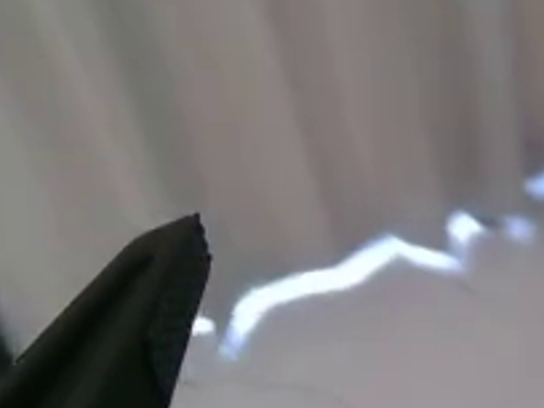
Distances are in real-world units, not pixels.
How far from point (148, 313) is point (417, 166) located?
1.358 m

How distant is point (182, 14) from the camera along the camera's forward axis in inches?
53.49

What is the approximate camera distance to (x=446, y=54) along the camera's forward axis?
1462 mm

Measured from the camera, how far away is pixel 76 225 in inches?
57.39

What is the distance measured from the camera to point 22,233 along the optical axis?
1443mm

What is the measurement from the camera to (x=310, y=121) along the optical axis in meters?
1.479

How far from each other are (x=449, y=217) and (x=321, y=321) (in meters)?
0.303

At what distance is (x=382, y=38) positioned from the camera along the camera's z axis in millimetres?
1414

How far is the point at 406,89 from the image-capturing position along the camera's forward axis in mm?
1447

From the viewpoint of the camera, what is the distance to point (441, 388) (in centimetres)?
130.6

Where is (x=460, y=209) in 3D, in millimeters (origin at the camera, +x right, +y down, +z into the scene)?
(362, 9, 1612)

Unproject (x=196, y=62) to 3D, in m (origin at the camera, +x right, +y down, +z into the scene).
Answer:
(-0.104, -0.216, 1.397)

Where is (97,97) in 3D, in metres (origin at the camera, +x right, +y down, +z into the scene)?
(-0.243, -0.155, 1.369)

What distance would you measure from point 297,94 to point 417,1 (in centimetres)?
24.8

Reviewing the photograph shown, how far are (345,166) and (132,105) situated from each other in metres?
0.378

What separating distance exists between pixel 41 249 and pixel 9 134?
197 mm

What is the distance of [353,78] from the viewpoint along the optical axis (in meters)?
1.464

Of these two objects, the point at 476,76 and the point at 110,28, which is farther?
the point at 476,76

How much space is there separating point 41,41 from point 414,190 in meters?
0.644
